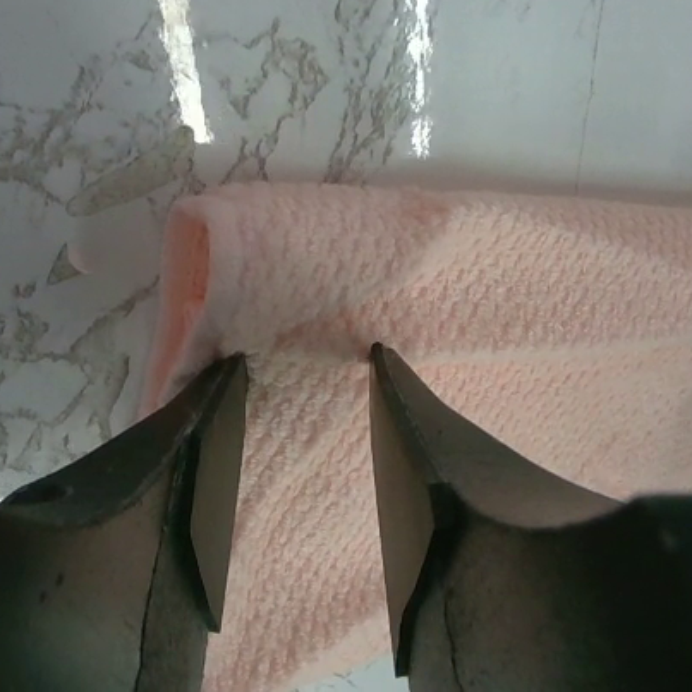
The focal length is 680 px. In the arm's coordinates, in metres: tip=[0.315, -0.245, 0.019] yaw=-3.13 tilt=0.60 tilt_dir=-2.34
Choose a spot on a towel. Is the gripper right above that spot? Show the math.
Towel: at (622, 340)
Where the gripper would land: (302, 366)
Offset right in the picture ≈ 0.101 m
Offset up in the picture ≈ -0.019 m (measured parallel to the ground, though from here the point appears above the landing spot)
Picture right, in the arm's axes = (cos(yaw), sin(yaw)) = (cos(-3.13), sin(-3.13)) = (-1.000, -0.012)
Picture up, in the arm's axes = (-sin(yaw), cos(yaw)) = (0.012, -1.000)
Move = offset right * picture right + offset up * picture up = 0.101 * (-1.000, -0.012) + (-0.019) * (0.012, -1.000) = (-0.101, 0.018) m
Goal = tip + move = (0.315, -0.245) + (-0.101, 0.018) = (0.214, -0.227) m
Distance to move = sqrt((-0.101)^2 + 0.018^2) = 0.103 m
Lined up (within 0.02 m)? 0.103 >= 0.02, so no
